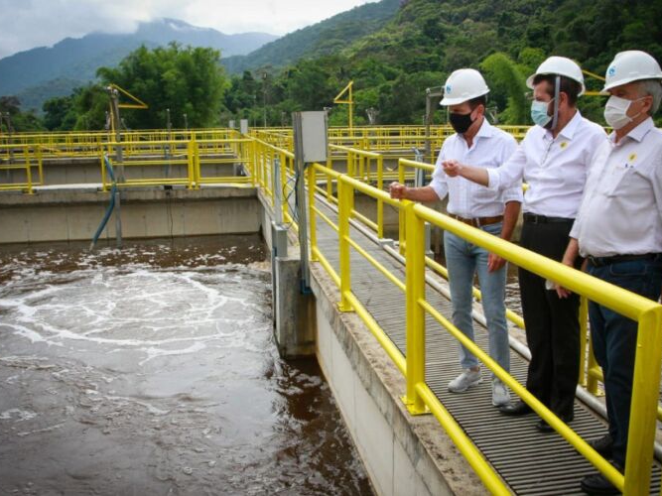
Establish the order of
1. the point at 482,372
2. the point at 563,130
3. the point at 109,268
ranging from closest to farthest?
the point at 563,130, the point at 482,372, the point at 109,268

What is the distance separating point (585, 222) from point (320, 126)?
3919 millimetres

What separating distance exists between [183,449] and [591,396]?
315 cm

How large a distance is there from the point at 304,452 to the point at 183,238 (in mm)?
9244

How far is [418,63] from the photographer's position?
72.4 m

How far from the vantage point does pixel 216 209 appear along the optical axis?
13466mm

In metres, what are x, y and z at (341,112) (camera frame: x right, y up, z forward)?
(1.06, 13.03, 61.49)

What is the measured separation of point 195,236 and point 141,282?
3.32 m

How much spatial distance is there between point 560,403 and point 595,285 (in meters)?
1.46

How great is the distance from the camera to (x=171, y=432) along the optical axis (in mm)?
5302

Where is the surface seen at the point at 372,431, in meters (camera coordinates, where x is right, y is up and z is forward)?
(0.26, -1.13, 3.94)

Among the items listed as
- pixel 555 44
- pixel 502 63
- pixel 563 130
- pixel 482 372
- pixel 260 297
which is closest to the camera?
pixel 563 130

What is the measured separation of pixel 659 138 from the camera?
221 centimetres

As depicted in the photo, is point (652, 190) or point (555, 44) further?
point (555, 44)

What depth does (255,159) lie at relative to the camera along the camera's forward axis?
533 inches

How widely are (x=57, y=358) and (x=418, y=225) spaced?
18.1 feet

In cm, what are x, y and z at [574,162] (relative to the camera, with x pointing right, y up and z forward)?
(106, 38, 277)

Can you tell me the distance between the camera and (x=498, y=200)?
329 centimetres

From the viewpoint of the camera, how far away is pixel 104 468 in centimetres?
475

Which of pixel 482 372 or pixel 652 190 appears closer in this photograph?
pixel 652 190

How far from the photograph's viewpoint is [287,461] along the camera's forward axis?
187 inches

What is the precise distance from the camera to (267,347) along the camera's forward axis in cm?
722

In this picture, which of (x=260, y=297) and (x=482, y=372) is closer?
(x=482, y=372)
